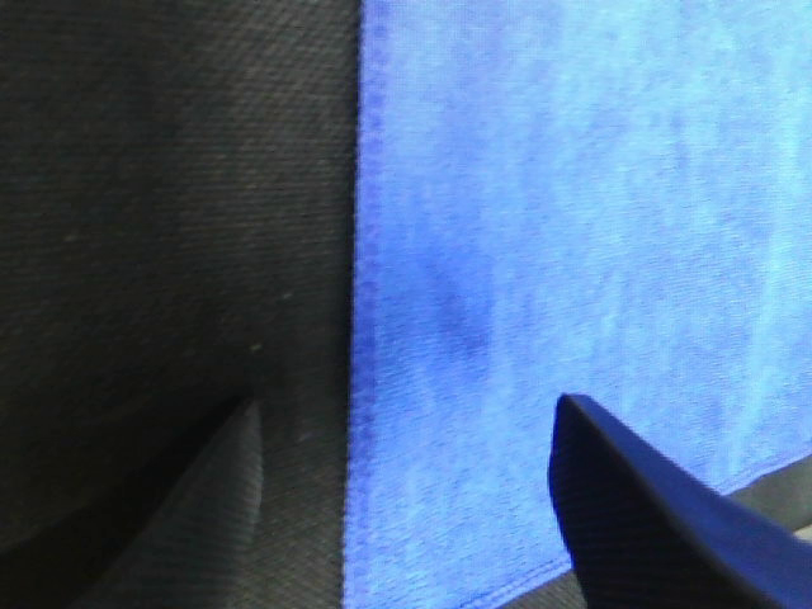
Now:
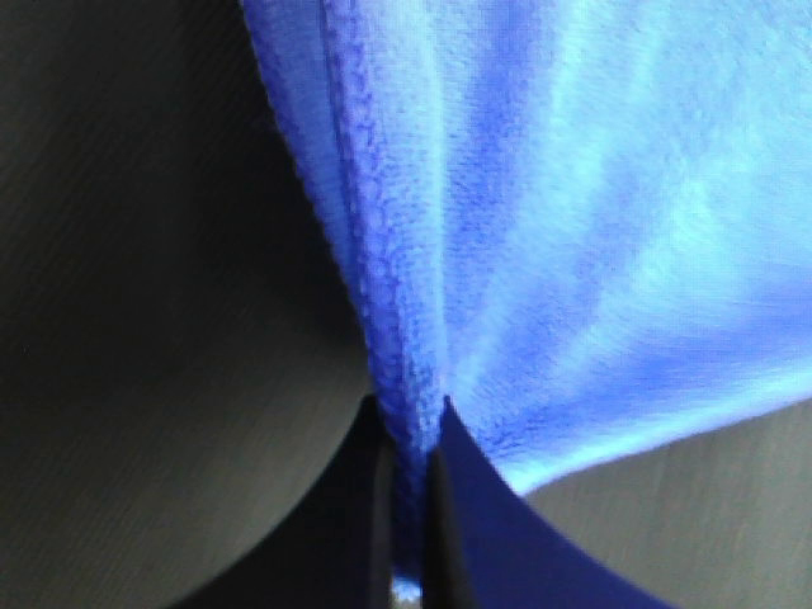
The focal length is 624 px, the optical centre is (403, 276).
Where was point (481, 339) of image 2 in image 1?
out of view
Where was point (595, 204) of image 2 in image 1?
out of view
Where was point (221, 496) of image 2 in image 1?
out of view
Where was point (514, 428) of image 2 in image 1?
out of view
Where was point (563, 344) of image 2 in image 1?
out of view
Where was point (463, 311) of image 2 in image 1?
out of view
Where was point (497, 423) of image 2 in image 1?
out of view
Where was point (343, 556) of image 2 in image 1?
on the gripper
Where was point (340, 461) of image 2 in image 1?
on the gripper
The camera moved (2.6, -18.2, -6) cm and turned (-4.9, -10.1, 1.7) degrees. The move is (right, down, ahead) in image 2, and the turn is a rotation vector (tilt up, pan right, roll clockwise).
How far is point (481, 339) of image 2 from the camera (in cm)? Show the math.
Same point in image 1: out of view, so can't triangulate
Depth ~ 14.7 cm
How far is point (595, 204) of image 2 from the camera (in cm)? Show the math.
Same point in image 1: out of view, so can't triangulate
Depth ~ 15.6 cm
